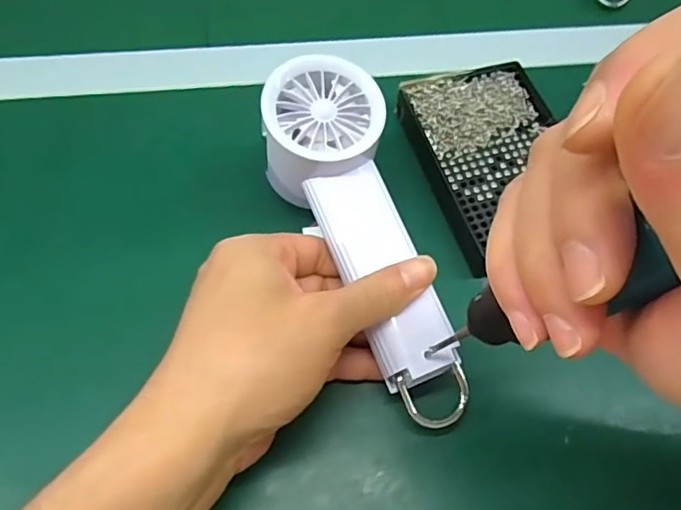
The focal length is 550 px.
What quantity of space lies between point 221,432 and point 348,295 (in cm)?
7.3

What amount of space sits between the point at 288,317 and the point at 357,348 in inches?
2.99

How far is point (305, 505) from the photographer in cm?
26.2

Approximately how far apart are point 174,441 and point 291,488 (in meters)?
0.091

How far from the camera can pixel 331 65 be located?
0.291m

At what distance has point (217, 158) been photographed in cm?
41.8

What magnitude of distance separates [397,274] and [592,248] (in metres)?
0.141

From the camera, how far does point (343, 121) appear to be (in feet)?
0.940

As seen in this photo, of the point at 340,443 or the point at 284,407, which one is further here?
the point at 340,443

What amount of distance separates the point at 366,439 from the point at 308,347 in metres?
0.089

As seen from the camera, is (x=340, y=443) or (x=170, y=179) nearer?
(x=340, y=443)

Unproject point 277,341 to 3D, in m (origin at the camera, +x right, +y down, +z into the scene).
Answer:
(-0.024, 0.033, 0.212)

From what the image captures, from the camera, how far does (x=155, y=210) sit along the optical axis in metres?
0.409

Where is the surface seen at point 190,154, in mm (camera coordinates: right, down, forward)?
(-110, -74, 415)

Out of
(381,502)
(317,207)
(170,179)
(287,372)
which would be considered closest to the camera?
(287,372)

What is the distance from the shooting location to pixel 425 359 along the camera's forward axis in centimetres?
25.9

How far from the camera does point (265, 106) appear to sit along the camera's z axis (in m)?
0.280

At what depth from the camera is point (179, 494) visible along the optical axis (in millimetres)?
200

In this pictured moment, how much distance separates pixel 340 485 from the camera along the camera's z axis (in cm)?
26.7

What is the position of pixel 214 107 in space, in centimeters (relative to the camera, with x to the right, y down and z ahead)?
(-9.2, -10.9, 41.4)

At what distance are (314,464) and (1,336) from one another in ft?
0.716

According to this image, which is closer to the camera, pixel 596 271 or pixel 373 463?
pixel 596 271

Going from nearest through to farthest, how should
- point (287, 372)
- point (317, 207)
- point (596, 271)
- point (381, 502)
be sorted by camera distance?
point (596, 271) < point (287, 372) < point (381, 502) < point (317, 207)
